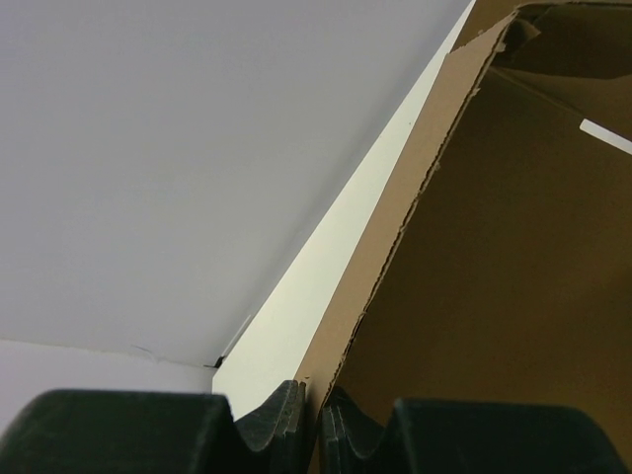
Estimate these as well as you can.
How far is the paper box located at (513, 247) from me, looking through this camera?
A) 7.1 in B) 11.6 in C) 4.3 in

A) 7.1 in

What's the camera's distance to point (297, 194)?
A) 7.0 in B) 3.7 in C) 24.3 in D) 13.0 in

C) 24.3 in

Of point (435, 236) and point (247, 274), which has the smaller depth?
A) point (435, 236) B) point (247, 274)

A) point (435, 236)

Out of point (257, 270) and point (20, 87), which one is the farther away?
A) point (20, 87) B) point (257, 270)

B) point (257, 270)

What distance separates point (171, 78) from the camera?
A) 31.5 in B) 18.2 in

B) 18.2 in

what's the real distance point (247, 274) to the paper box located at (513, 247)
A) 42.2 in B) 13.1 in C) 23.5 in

C) 23.5 in

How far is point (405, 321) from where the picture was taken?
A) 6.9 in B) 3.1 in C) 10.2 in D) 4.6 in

A) 6.9 in

